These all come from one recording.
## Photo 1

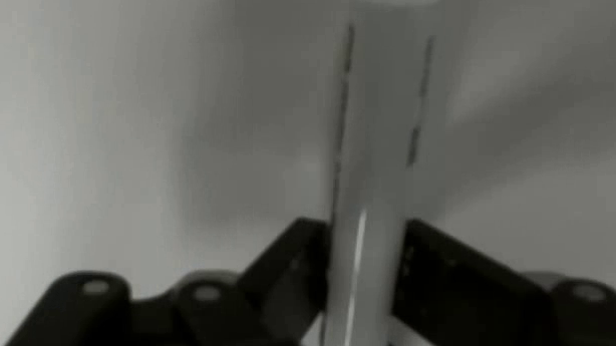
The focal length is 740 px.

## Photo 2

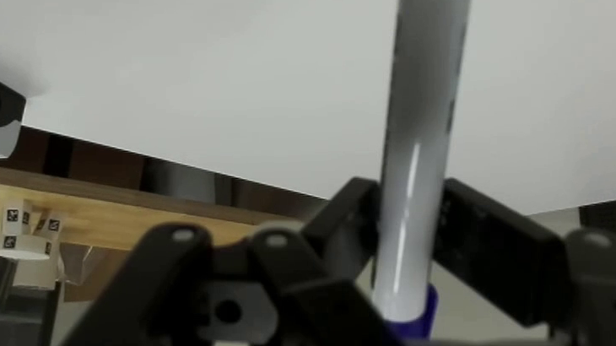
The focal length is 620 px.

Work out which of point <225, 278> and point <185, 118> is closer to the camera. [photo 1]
point <225, 278>
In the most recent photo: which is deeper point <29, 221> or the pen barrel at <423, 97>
point <29, 221>
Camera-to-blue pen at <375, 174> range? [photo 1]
about 14.8 cm
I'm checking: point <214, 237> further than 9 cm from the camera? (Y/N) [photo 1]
Y
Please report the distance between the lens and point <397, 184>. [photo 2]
about 14.8 cm
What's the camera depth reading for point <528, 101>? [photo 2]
about 48.5 cm
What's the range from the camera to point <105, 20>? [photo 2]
about 39.2 cm
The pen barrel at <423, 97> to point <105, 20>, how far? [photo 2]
about 30.8 cm
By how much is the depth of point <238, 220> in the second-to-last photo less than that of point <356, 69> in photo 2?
25.7 cm
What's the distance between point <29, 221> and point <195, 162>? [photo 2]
about 63.7 cm
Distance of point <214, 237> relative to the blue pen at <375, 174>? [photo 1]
about 5.6 cm
